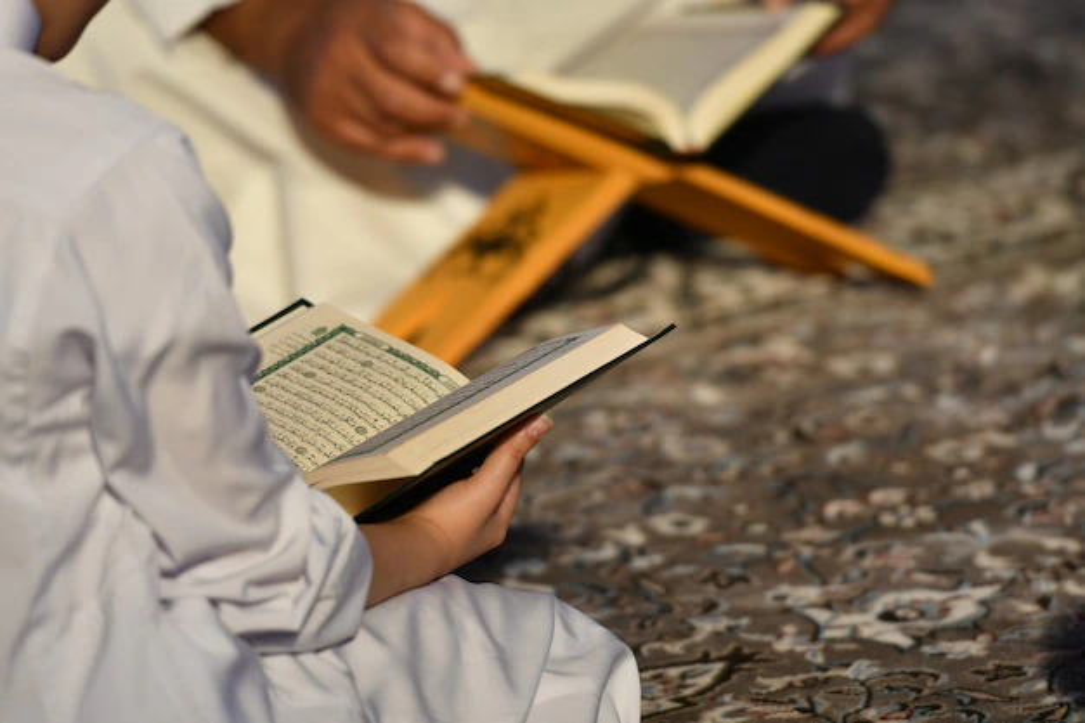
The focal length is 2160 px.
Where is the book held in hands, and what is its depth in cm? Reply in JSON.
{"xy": [402, 403], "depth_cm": 120.6}
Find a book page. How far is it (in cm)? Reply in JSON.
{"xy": [479, 389], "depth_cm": 116.0}
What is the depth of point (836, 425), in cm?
176.0
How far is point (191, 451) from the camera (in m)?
1.000
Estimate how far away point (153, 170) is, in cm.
97.4
